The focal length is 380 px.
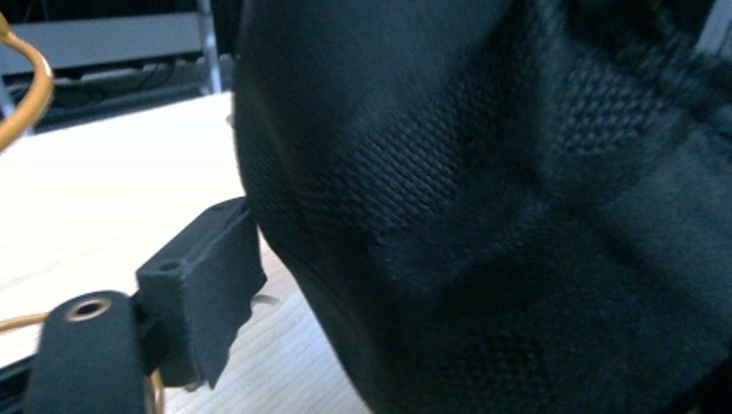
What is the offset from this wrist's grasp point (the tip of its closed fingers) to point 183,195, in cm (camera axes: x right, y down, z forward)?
(-18.2, -1.9, 24.0)

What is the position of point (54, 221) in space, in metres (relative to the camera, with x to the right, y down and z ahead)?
(-0.261, 0.012, 0.310)

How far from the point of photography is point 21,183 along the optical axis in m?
0.341

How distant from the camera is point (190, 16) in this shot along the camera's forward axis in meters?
1.564

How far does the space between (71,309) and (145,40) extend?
70.48 inches

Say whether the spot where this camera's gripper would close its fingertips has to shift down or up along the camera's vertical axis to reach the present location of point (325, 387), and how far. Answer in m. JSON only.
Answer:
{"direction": "down", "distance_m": 0.104}

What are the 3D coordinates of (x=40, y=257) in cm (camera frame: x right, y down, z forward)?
(-24.6, 3.8, 28.1)

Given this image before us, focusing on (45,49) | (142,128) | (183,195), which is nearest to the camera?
(183,195)

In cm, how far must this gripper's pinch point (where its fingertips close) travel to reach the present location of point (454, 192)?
4.9

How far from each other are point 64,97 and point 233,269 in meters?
2.094

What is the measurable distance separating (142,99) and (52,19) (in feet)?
1.417

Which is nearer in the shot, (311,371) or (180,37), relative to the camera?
(311,371)

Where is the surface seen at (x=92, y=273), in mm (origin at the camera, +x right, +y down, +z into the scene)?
(-203, 49, 275)

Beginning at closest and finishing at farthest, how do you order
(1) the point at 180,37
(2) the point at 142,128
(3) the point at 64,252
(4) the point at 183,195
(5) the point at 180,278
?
(5) the point at 180,278 → (3) the point at 64,252 → (4) the point at 183,195 → (2) the point at 142,128 → (1) the point at 180,37

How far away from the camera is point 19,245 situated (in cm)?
28.7

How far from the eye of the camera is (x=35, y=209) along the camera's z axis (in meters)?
0.318

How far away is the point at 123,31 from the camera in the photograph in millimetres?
1428

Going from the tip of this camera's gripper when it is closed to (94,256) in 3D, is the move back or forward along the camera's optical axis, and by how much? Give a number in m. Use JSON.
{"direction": "forward", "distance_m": 0.174}

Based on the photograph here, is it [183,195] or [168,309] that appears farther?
[183,195]

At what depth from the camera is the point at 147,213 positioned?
13.02 inches

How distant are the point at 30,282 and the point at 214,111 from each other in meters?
0.292

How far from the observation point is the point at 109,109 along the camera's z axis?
1633 millimetres

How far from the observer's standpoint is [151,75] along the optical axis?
6.317 ft

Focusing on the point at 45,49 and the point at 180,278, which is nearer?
the point at 180,278

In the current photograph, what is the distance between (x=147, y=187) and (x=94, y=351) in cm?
34.4

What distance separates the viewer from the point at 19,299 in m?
0.252
